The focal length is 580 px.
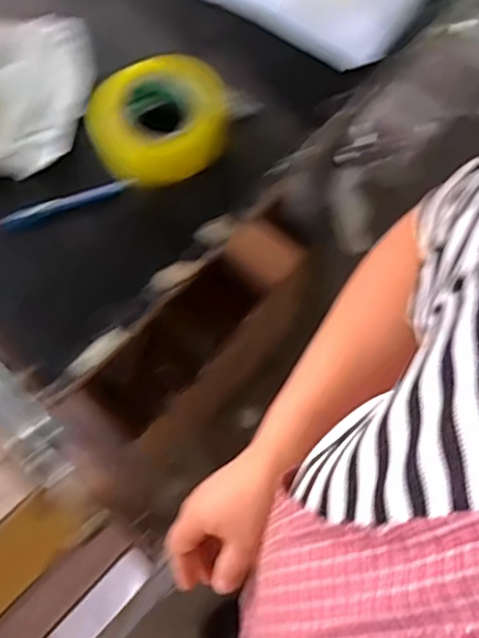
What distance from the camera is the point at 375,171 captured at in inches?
48.16

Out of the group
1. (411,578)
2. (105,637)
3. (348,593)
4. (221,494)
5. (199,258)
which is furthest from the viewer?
(105,637)

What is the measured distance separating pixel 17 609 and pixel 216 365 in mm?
579

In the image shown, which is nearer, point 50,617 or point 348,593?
point 348,593

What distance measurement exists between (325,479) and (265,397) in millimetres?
972

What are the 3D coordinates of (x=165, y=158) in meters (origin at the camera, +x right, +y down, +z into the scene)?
(-0.079, -0.169, 0.625)

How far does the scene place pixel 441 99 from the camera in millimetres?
1372

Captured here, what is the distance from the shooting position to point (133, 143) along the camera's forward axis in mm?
617

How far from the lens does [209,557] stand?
48.5 cm

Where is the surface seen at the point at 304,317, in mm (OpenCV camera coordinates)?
(132, 0, 1170)

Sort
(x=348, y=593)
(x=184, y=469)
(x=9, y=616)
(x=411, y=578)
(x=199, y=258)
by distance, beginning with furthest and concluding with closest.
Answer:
(x=184, y=469), (x=9, y=616), (x=199, y=258), (x=348, y=593), (x=411, y=578)

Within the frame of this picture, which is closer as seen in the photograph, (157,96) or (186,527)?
(186,527)

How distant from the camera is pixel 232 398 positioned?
122.4 centimetres

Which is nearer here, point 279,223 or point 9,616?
point 9,616

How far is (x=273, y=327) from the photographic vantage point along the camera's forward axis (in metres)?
1.18

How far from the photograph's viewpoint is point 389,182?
123.1 cm

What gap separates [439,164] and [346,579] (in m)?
1.15

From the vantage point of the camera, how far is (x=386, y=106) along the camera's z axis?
1.31 m

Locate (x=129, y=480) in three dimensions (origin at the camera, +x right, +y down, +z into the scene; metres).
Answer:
(-0.222, 0.327, 1.143)

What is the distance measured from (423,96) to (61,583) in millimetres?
1239

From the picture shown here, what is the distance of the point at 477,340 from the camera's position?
8.79 inches

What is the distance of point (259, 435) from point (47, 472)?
178 millimetres

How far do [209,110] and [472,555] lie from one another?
22.12 inches
